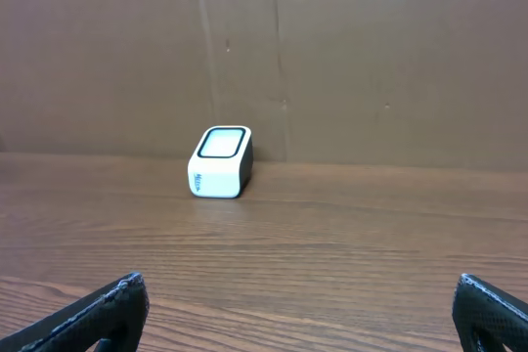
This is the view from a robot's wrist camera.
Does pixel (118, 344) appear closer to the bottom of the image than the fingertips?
Yes.
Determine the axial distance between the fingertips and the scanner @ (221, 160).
Around 409 mm.
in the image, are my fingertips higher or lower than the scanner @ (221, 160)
Lower.
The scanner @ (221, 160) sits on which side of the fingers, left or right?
Left.
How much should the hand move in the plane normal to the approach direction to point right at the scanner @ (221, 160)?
129 mm left / 123 mm down.
